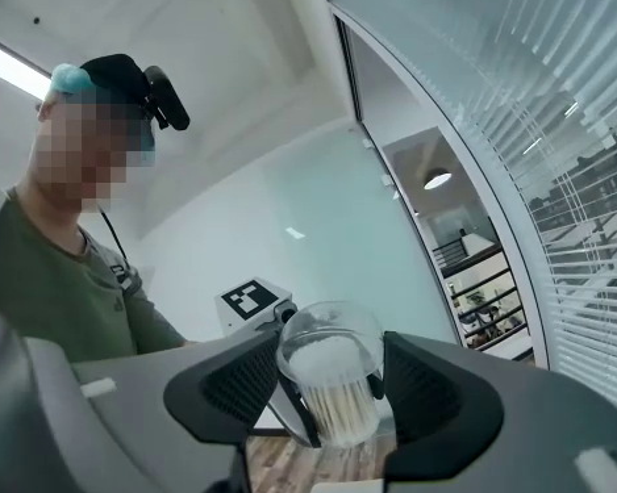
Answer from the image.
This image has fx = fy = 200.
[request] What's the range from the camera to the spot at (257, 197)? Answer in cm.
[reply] 168.7 cm or so.
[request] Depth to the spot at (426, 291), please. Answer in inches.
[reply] It's about 45.9 in away.
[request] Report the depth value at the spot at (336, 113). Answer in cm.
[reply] Approximately 152.7 cm.
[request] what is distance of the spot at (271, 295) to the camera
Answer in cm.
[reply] Looks like 24.7 cm.
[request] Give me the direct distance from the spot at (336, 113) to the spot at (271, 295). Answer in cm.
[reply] They're about 179.6 cm apart.
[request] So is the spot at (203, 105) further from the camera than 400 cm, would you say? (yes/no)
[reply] No
